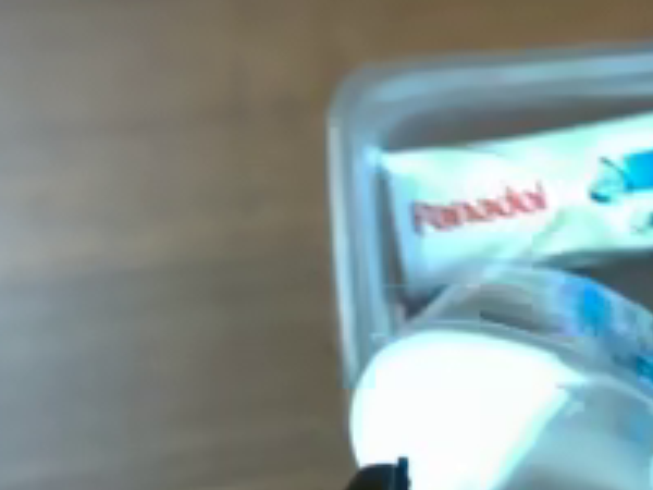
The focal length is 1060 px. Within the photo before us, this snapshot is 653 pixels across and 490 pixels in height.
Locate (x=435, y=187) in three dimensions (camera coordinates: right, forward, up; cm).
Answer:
(3.8, 37.2, 2.0)

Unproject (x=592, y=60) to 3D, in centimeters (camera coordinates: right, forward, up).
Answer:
(10.4, 40.7, 7.3)

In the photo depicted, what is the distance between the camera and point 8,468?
417mm

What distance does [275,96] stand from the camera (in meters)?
0.419

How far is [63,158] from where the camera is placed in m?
0.426

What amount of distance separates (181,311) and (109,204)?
48 mm

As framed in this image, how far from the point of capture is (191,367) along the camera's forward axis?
0.414 m

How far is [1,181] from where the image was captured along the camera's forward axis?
1.402 feet

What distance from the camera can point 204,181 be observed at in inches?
16.51

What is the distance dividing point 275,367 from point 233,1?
0.462ft

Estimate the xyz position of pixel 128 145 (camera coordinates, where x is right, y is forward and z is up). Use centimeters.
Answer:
(-7.1, 42.4, 3.8)

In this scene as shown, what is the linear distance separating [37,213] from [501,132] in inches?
6.80

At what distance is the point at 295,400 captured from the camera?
0.409 meters

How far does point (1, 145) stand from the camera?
429mm

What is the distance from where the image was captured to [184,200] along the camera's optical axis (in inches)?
16.51

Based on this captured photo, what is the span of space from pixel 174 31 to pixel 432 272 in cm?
14.2
